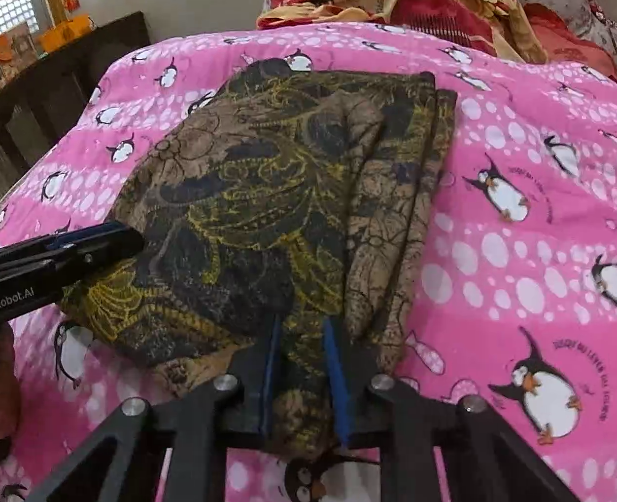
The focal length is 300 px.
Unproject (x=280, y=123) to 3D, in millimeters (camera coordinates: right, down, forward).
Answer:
(-20, -93, 207)

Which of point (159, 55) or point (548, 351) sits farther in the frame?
point (159, 55)

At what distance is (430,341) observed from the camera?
135 millimetres

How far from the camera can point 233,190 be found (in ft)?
0.551

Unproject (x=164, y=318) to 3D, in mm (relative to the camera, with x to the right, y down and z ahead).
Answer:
(-63, 30, 121)

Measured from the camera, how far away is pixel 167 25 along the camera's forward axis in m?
1.207

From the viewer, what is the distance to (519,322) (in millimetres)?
132

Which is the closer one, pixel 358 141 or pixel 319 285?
pixel 319 285

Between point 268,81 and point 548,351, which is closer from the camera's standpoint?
point 548,351

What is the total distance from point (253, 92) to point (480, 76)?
24.1cm

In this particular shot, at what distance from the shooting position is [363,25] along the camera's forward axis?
1.245ft

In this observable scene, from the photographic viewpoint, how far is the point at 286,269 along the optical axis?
0.132 meters

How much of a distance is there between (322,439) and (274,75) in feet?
0.920

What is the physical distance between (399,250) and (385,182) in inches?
1.90

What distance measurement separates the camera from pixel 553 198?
17.8 centimetres

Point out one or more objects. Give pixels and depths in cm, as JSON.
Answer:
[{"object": "pink blanket", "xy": [559, 255], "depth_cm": 15.1}]

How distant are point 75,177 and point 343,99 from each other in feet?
1.022

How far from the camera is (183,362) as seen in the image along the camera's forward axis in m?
0.115
